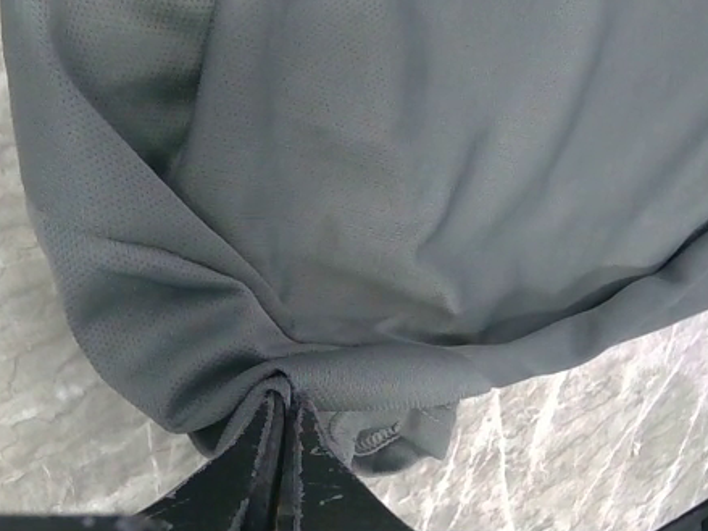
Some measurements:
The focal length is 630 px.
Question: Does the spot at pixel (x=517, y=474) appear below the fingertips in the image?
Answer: yes

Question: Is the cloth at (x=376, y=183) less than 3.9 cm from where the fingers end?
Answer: no

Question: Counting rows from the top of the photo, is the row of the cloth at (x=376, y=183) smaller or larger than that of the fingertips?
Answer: smaller

